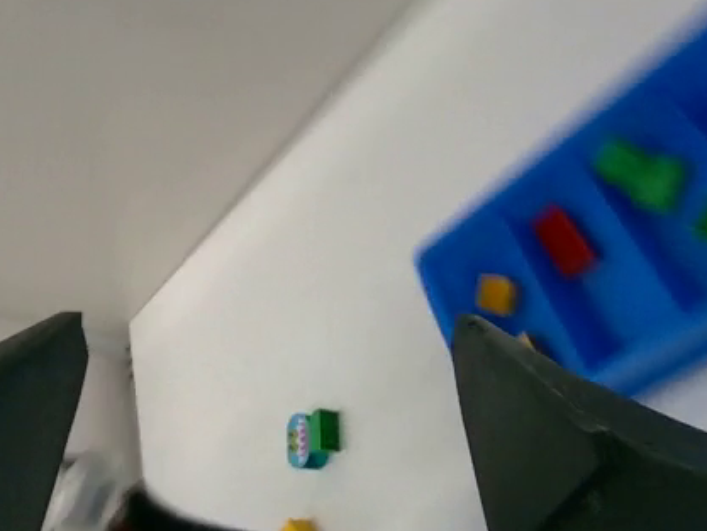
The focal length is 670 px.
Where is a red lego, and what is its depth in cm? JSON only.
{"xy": [558, 233], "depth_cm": 60.4}
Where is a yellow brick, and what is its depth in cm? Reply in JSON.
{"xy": [499, 296], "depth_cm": 63.8}
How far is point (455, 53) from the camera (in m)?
0.797
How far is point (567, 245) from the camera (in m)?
0.596
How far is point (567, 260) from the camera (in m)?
0.593
